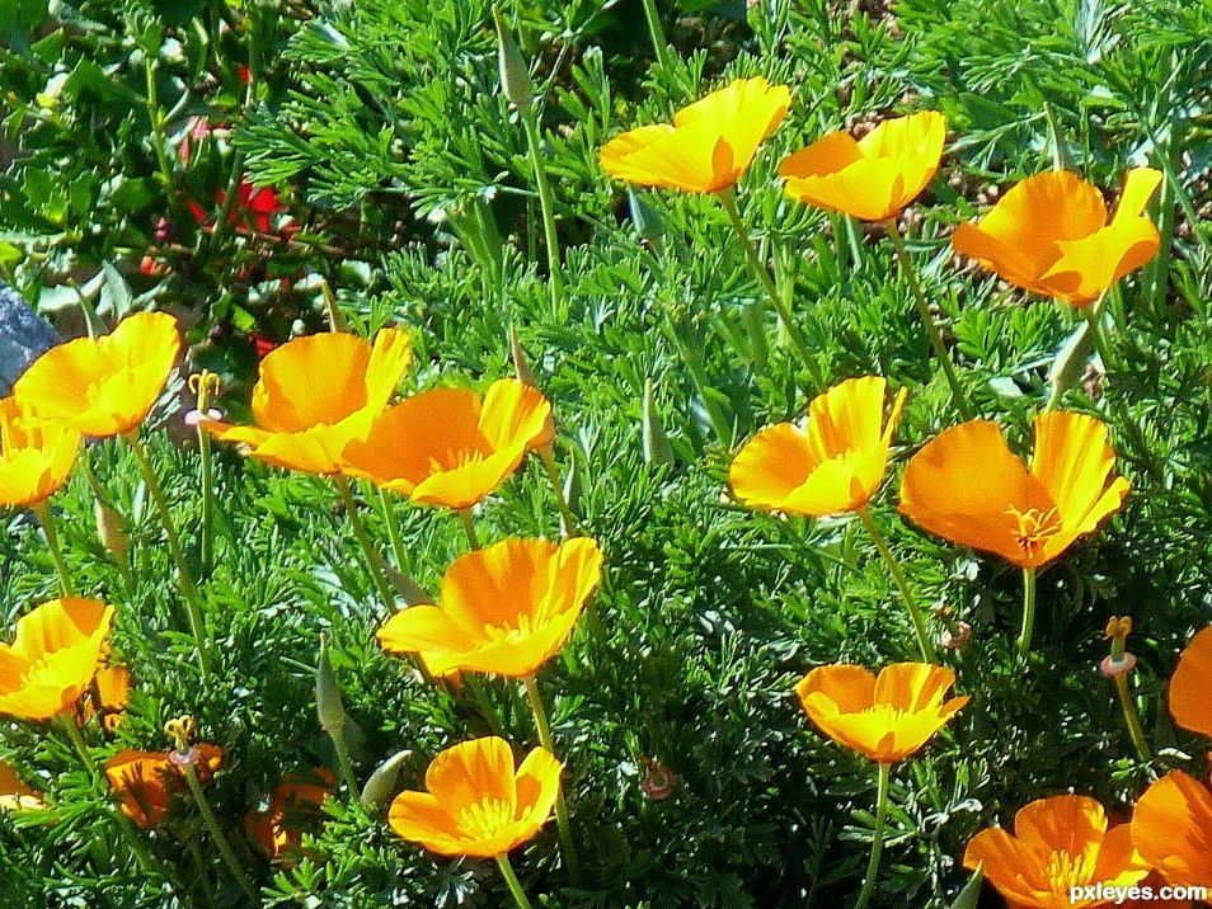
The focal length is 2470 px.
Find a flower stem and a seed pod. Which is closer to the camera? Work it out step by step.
Flower stem: pixel (174, 551), depth ≈ 67.2 cm
Seed pod: pixel (511, 65), depth ≈ 78.6 cm
Compare the depths: 67.2 < 78.6
Closer to the camera: flower stem
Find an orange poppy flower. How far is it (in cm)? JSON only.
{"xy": [1010, 491], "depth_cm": 63.5}
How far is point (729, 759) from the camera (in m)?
0.662
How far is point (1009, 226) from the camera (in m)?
0.661
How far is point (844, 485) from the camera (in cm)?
60.6
